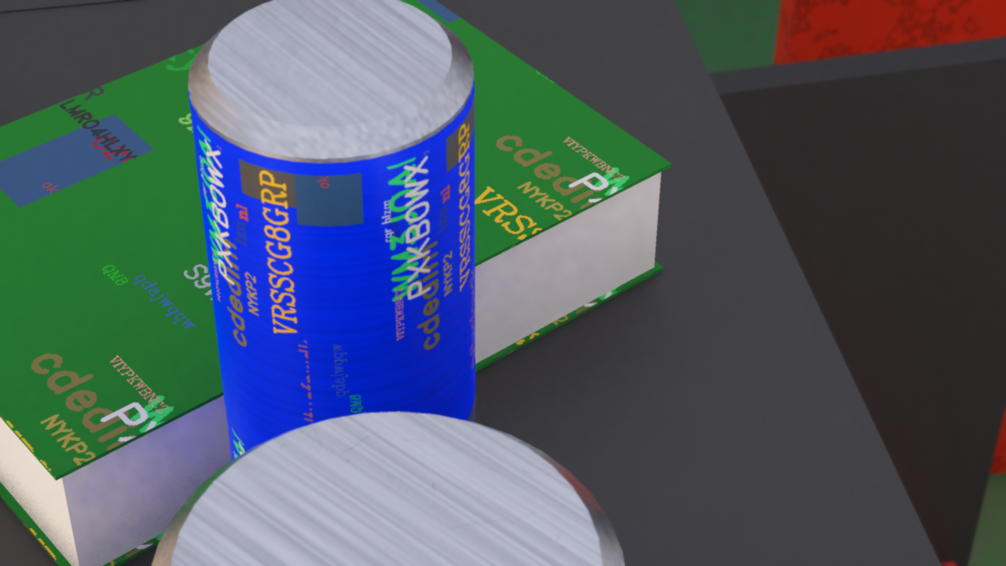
Q: What is the distance between the camera and the can at (337, 213)?
A: Approximately 355 mm.
Q: how far the can at (337, 213) from the spot at pixel (523, 408)
A: 143 mm
Q: Let me know the depth of the spot at pixel (800, 518).
A: It's about 458 mm away.
Q: Camera-wise, the spot at pixel (986, 179) or the spot at pixel (121, 18), which is closer?
A: Should be the spot at pixel (121, 18).
Q: Would the spot at pixel (384, 231) be farther from the viewpoint than the spot at pixel (611, 507)?
A: No
